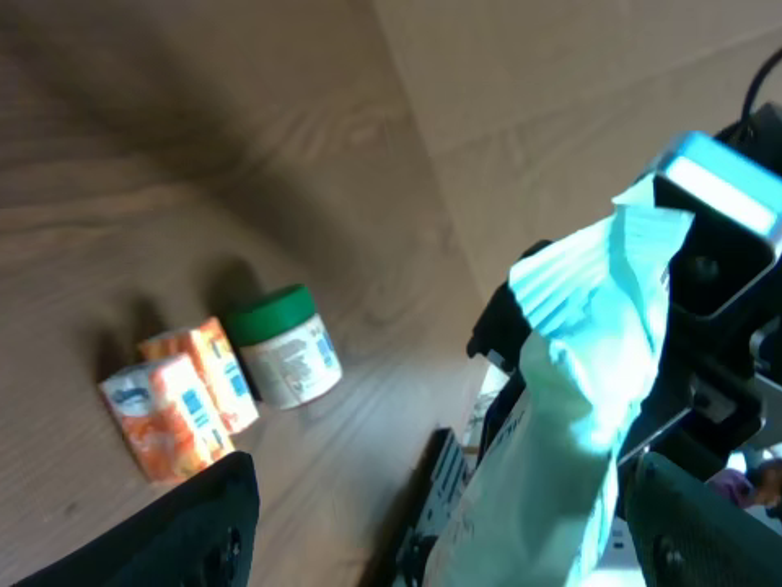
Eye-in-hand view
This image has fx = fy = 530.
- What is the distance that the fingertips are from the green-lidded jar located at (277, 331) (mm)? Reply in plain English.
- It's 319 mm.
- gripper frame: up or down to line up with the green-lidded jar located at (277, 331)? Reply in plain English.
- Move down.
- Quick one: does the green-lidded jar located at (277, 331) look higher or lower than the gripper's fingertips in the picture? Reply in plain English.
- In the picture, the green-lidded jar located at (277, 331) appears higher than the gripper's fingertips.
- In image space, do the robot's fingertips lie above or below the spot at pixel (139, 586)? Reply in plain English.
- In the photo, the robot's fingertips are above the spot at pixel (139, 586).
